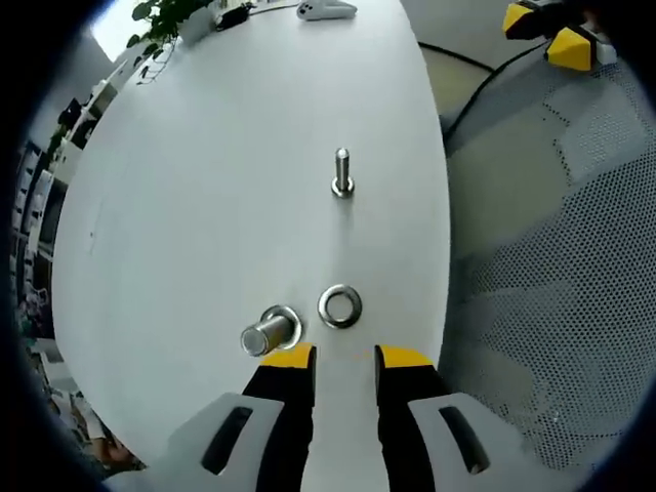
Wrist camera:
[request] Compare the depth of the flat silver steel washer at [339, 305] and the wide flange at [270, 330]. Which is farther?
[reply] the flat silver steel washer
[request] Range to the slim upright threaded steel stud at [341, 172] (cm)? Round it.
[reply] approximately 16 cm
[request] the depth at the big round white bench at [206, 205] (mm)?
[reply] approximately 200 mm
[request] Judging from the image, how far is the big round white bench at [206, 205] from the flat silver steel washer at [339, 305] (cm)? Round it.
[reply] approximately 17 cm
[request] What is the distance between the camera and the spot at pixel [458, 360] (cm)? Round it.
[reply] approximately 17 cm
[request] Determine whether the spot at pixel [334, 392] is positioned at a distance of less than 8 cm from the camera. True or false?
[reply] false
